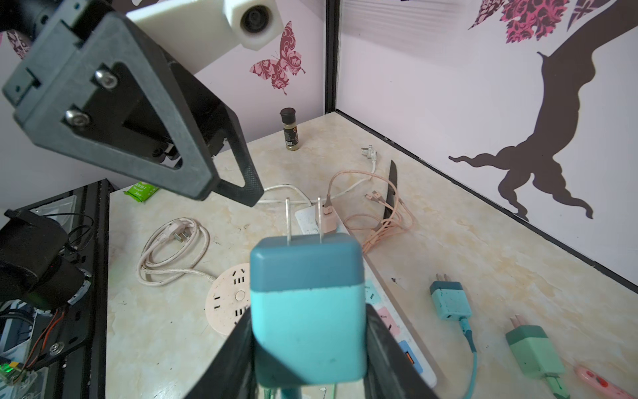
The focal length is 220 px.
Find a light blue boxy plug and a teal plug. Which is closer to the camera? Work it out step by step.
Light blue boxy plug: pixel (306, 276), depth: about 7.8 cm
Teal plug: pixel (528, 341), depth: about 27.5 cm
Comparison: 7.8 < 27.5
Answer: light blue boxy plug
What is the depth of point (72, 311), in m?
0.348
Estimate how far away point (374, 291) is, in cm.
33.3
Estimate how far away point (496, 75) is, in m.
0.434
